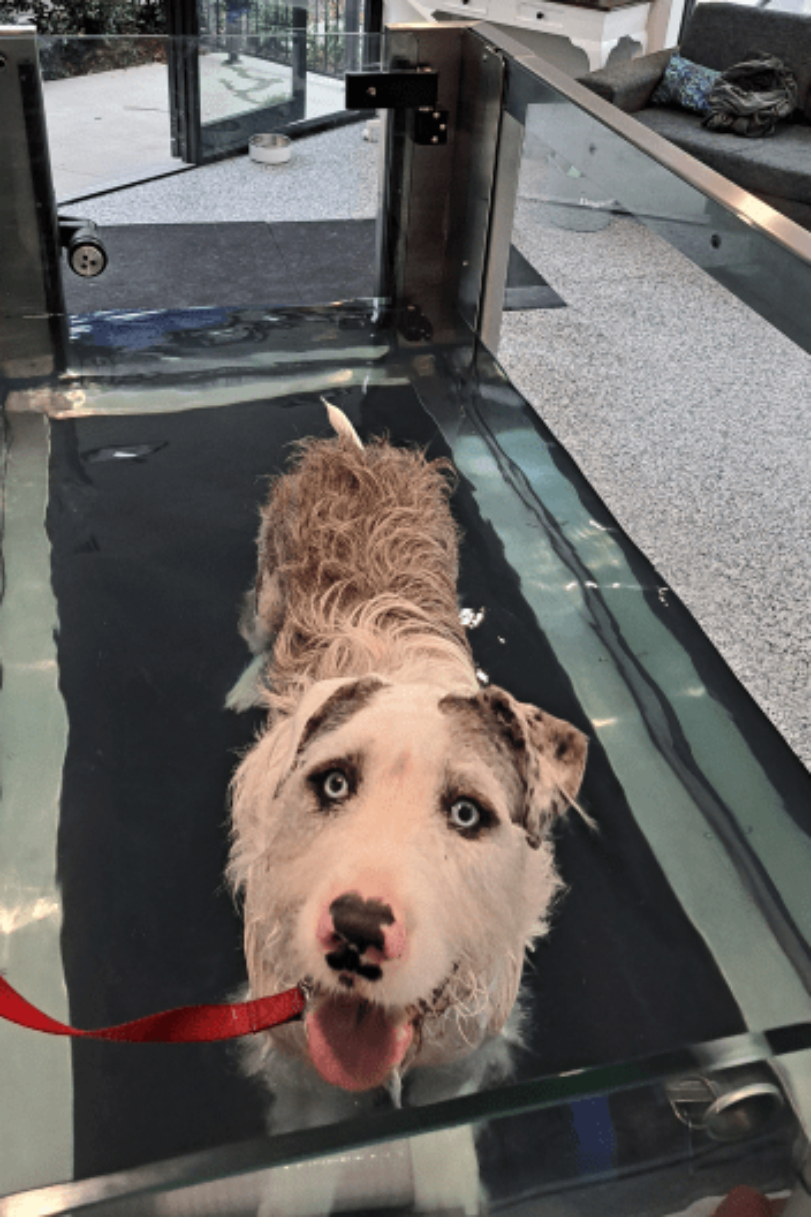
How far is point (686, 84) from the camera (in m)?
3.971
